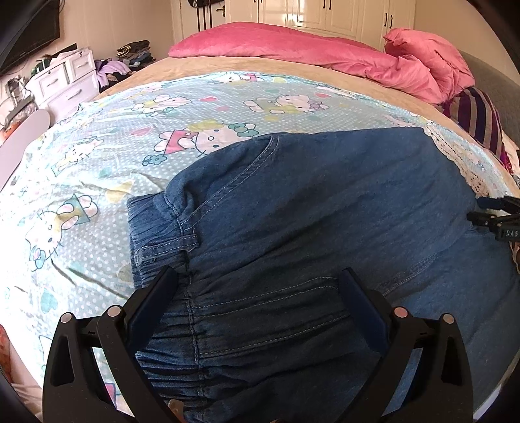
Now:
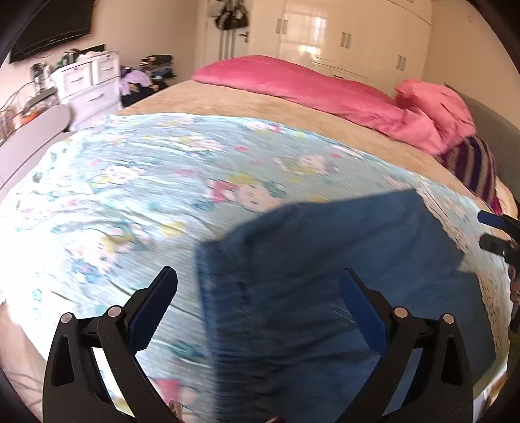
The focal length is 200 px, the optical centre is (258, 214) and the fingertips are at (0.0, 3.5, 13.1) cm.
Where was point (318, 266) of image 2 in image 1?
[296, 215]
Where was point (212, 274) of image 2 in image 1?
[140, 242]
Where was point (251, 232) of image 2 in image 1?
[195, 176]
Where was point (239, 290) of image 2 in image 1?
[178, 262]
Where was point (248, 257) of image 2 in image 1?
[190, 212]
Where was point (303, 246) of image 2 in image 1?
[274, 185]
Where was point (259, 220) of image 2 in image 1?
[208, 159]
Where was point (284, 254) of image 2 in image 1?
[243, 199]
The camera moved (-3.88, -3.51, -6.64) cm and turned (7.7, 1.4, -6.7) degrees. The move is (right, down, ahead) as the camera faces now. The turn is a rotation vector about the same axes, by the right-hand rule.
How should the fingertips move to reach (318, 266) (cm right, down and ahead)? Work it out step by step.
In image 1: (296, 215)
Lens distortion: too large to triangulate
Estimated depth ≈ 19.8 cm
Right of the camera ≈ 6.3 cm
Down from the camera ≈ 5.5 cm
From the fingertips = (right, down, depth) - fingertips = (6.3, 5.5, 19.8) - (0.0, 3.5, 13.1) = (6.3, 2.0, 6.7) cm
Is that point where the fingertips would close? no
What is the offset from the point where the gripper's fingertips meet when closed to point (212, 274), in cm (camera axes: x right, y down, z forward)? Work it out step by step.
In image 1: (140, 242)
Lens distortion: too large to triangulate
Estimated depth ≈ 17.4 cm
Right of the camera ≈ -4.2 cm
Down from the camera ≈ 5.5 cm
From the fingertips = (right, down, depth) - fingertips = (-4.2, 5.5, 17.4) - (0.0, 3.5, 13.1) = (-4.2, 2.0, 4.3) cm
Is that point where the fingertips would close? no
